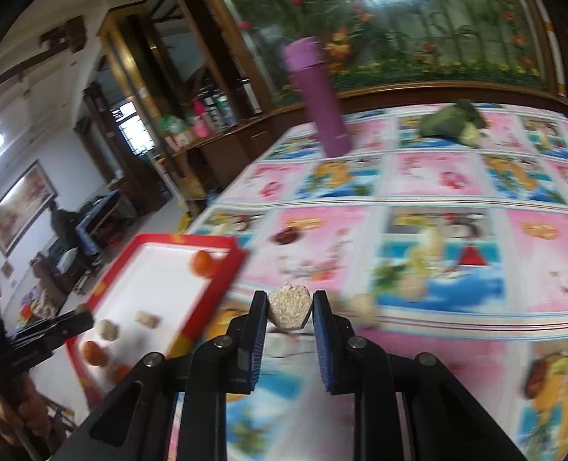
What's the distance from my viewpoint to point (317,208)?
~0.307 meters.

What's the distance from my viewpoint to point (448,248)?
~0.177 meters.

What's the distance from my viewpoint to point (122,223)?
~3.559 meters.

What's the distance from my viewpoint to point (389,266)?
~0.194 meters.

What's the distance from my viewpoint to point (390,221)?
~0.234 meters.

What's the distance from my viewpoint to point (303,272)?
~0.230 meters.

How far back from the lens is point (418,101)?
~0.903 meters.

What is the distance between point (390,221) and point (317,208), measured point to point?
~0.103 meters.

